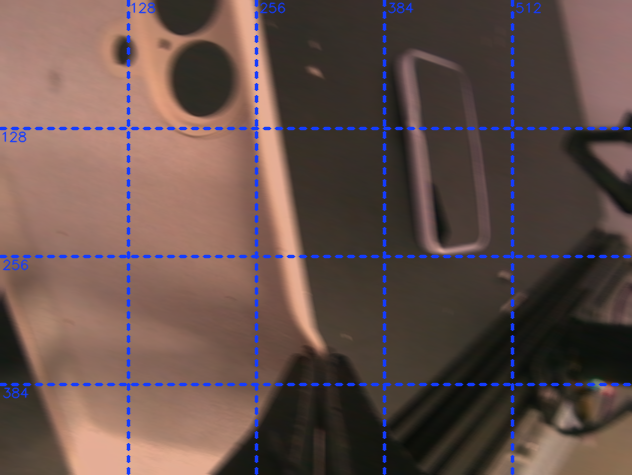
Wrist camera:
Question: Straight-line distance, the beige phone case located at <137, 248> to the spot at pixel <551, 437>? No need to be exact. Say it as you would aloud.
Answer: seventeen inches

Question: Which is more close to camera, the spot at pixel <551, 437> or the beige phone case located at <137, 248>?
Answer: the beige phone case located at <137, 248>

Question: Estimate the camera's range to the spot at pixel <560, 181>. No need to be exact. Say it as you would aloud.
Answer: nineteen inches

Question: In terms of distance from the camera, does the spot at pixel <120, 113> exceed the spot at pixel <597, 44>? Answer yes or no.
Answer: no

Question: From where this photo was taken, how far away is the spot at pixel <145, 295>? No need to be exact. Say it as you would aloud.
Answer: four inches

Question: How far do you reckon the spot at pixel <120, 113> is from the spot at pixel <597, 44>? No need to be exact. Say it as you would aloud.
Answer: twenty-eight inches

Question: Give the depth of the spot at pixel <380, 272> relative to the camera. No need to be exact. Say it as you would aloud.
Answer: ten inches

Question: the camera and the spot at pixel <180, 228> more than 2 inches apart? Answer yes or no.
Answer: yes

